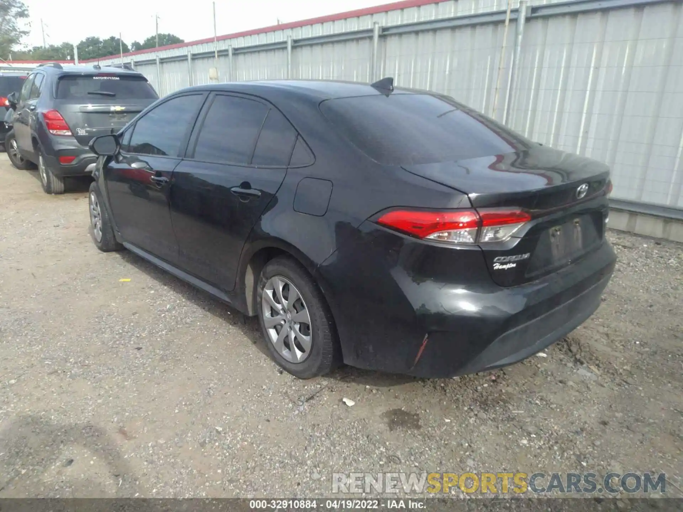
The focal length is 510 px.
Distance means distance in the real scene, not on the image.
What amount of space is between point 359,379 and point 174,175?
1.96 meters

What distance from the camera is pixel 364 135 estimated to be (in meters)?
2.70

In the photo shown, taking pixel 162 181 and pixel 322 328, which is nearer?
pixel 322 328

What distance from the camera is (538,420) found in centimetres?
268

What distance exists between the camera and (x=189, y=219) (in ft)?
11.7

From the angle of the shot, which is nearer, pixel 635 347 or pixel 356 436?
pixel 356 436

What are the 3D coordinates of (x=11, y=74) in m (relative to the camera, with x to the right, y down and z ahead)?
(-8.26, -4.55, 12.70)

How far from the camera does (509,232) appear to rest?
7.47 feet

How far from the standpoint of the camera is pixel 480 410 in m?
2.76

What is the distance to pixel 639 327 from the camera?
3658 mm

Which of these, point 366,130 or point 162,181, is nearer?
point 366,130

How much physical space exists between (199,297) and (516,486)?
2.86m

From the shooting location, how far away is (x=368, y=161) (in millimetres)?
2535

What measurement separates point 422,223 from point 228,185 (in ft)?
4.75

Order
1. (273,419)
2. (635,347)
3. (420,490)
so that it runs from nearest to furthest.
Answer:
(420,490), (273,419), (635,347)

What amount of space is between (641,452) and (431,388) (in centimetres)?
107

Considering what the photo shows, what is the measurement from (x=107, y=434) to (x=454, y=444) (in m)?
1.75

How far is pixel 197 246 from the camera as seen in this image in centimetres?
356

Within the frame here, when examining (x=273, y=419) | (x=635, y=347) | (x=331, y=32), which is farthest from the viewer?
(x=331, y=32)

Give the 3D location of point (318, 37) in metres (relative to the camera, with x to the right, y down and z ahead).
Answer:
(-0.40, -3.85, 8.94)

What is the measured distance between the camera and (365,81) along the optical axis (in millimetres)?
8539

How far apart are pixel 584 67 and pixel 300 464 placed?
5.59 metres

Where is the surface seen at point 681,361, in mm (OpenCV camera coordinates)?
(2158, 669, 3217)
